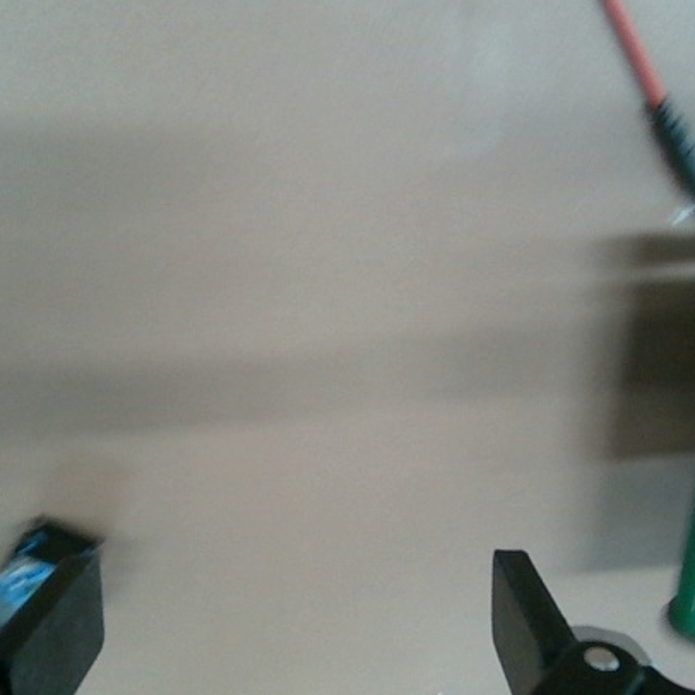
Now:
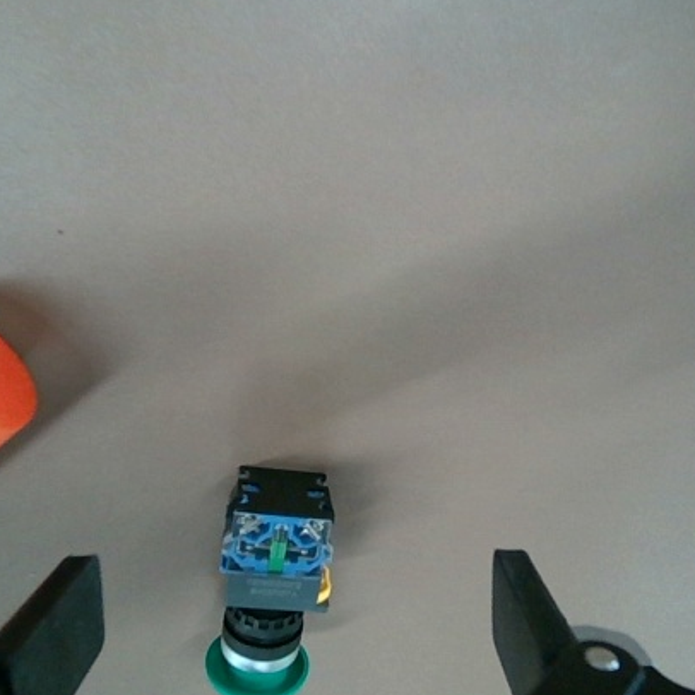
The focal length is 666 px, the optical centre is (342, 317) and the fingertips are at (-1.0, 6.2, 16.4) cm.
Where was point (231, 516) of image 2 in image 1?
[15, 554]
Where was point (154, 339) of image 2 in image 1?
[5, 405]
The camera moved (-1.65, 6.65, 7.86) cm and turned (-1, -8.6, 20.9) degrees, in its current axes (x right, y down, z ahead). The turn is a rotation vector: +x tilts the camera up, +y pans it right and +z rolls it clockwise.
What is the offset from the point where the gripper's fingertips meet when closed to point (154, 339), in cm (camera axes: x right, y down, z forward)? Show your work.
In image 1: (5, 405)
Lens distortion: small
Corrected for the turn = (5, 405) rotated by (1, 8.6, -20.9) degrees = (168, 479)
Shift in y = 479 - 339 = 140 px
Pixels from centre = 479 - 317 = 162 px
Depth = (focal length * move down - pixels from centre * move ahead) / shift = (666 * 6.65 - 162 * 7.86) / 140 = (4428.9 - 1273.32) / 140 = 3155.58 / 140 = 22.5 cm
Right of the camera = (x - centre x) * depth / focal length = (154 - 342) * 22.5 / 666 = -6.4 cm
Down from the camera = (y - centre y) * depth / focal length = (339 - 317) * 22.5 / 666 = 0.7 cm
Offset = (right, down, depth) - fingertips = (-6.4, 0.7, 22.5) - (-1.0, 6.2, 16.4) = (-5.4, -5.5, 6.1) cm
Would closing now pinch that exact spot? no
